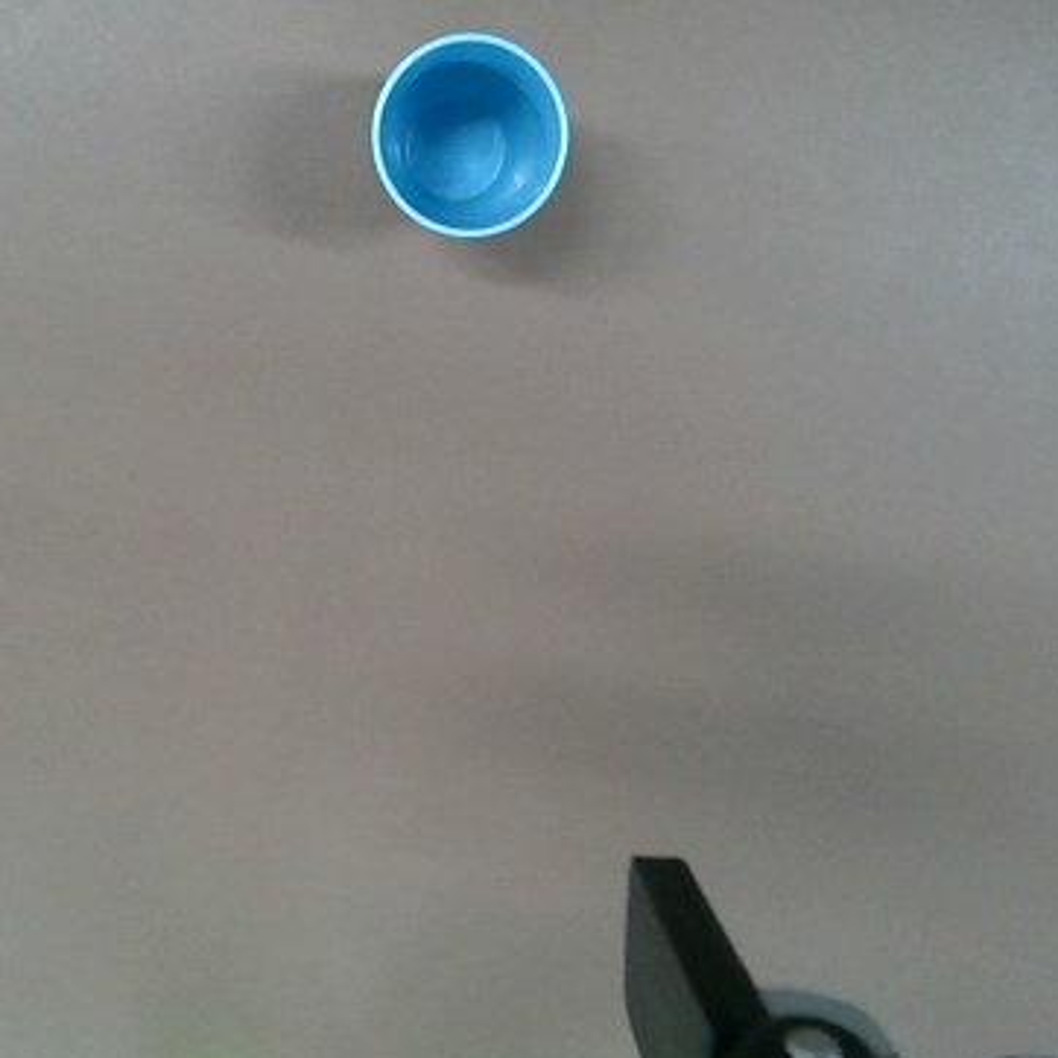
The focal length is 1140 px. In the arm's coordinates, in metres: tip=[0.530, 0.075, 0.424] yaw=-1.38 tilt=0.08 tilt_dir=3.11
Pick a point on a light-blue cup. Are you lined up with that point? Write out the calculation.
Light-blue cup: pixel (469, 112)
Where the gripper would land: (367, 421)
Error right in the image: about 0.052 m
Error up in the image: about 0.151 m
Image right, in the arm's axes = (cos(yaw), sin(yaw)) = (cos(-1.38), sin(-1.38)) = (0.190, -0.982)
Image up, in the arm's axes = (-sin(yaw), cos(yaw)) = (0.982, 0.190)
Move = error right * image right + error up * image up = 0.052 * (0.190, -0.982) + 0.151 * (0.982, 0.190) = (0.158, -0.022) m
Target = tip + move = (0.530, 0.075) + (0.158, -0.022) = (0.688, 0.053) m
Length of the move = sqrt(0.158^2 + (-0.022)^2) = 0.160 m
Lined up (within 0.02 m)? 0.160 >= 0.02, so no
